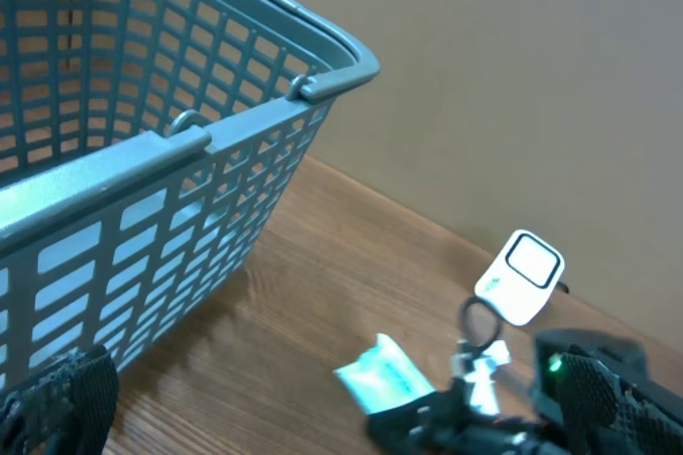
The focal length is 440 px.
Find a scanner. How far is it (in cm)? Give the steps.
Pixel: (524, 278)
Edge pixels: (496, 259), (548, 298)
Span in the image = sqrt((548 - 496)^2 + (298 - 259)^2) = 65 px
Actual span ≈ 8.7 cm
Depth = focal length * actual span / span in the image = 440 * 8.7 / 65 = 58.9 cm
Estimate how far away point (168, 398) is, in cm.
36.2
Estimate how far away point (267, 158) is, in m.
0.30
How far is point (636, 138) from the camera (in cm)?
61.6
